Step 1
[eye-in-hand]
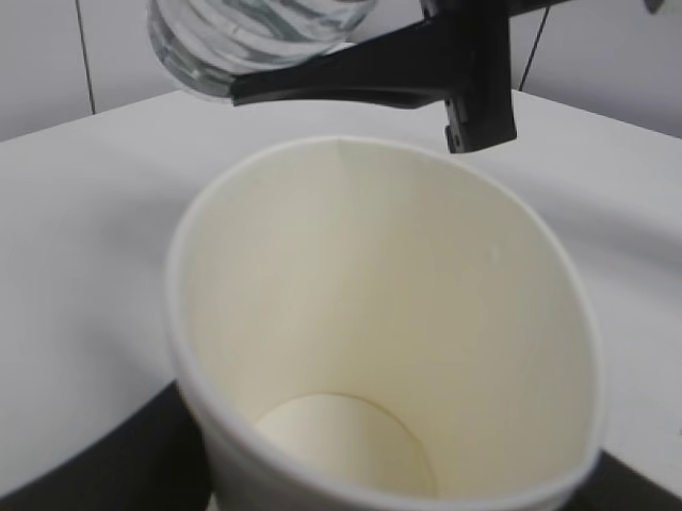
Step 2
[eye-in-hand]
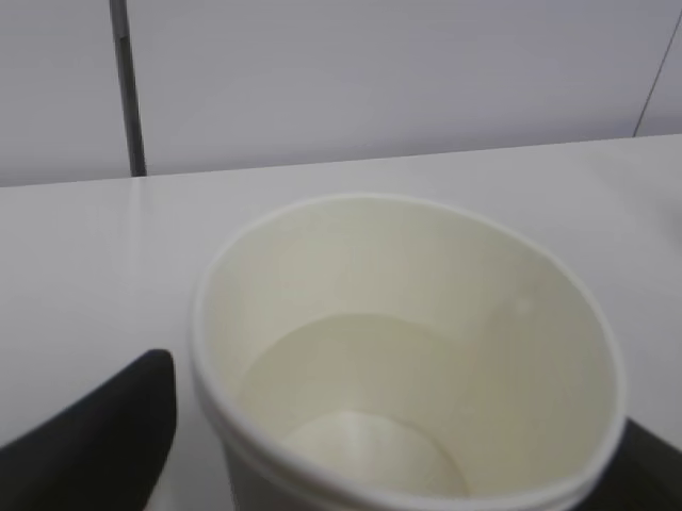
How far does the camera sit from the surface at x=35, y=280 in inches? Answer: Approx. 8.4 inches
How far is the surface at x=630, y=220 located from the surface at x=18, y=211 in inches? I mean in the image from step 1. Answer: Approx. 15.9 inches
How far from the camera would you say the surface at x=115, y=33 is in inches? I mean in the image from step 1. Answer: Approx. 16.4 inches
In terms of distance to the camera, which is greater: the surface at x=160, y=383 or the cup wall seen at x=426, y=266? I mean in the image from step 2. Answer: The cup wall seen at x=426, y=266
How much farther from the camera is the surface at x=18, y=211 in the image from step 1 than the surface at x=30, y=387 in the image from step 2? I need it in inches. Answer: 5.1 inches
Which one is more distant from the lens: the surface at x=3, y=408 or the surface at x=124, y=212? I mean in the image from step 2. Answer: The surface at x=124, y=212
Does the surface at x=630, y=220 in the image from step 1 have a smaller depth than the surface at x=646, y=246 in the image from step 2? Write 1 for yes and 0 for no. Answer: 0
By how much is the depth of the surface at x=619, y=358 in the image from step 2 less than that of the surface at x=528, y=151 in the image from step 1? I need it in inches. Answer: 10.7 inches
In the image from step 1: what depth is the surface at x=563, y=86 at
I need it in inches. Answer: Approx. 24.2 inches
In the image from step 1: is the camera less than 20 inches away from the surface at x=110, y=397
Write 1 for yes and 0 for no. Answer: 1
